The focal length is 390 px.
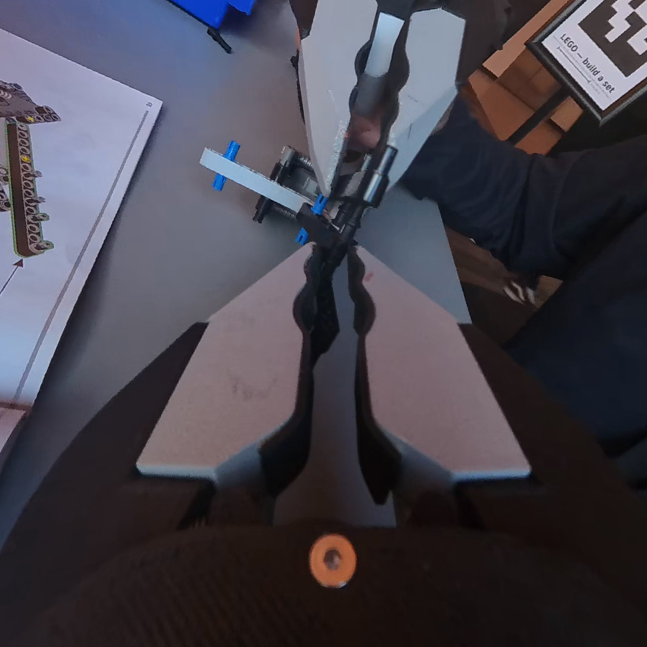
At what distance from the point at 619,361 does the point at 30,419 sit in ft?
1.060

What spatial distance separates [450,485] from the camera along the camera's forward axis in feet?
0.214

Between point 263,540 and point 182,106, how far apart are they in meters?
0.270

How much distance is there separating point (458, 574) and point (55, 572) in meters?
0.052

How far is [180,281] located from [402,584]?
6.34 inches

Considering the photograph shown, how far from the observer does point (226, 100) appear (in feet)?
0.908

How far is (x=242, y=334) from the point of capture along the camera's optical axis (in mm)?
93

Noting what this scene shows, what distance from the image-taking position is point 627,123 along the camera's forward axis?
1264 millimetres

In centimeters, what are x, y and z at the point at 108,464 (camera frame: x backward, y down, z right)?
(-6.9, 2.2, -3.5)

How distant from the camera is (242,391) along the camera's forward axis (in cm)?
8.0

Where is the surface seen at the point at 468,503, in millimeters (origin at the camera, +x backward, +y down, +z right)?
(-63, 27, 22)

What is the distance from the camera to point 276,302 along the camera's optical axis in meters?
0.102

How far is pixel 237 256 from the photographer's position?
0.209 meters

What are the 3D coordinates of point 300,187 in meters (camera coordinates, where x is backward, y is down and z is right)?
(-0.184, -0.066, -0.011)

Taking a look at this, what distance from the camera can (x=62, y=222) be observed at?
0.542 feet

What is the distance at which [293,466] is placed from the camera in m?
0.079
